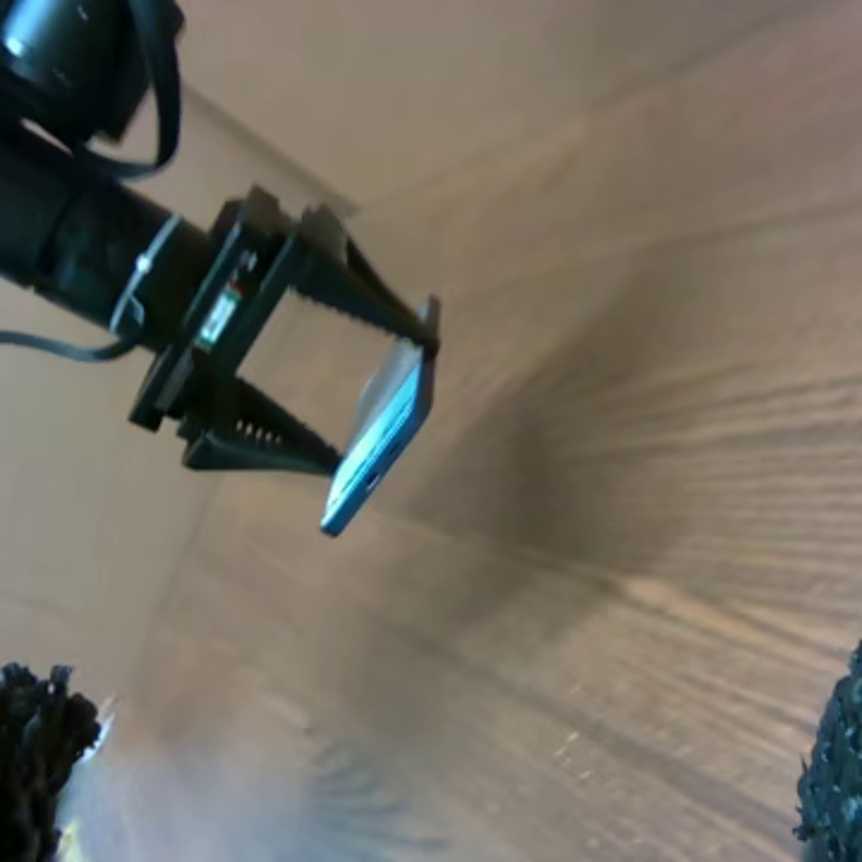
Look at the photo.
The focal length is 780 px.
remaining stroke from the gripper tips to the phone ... 9 inches.
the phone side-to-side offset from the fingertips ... 1 inch left.
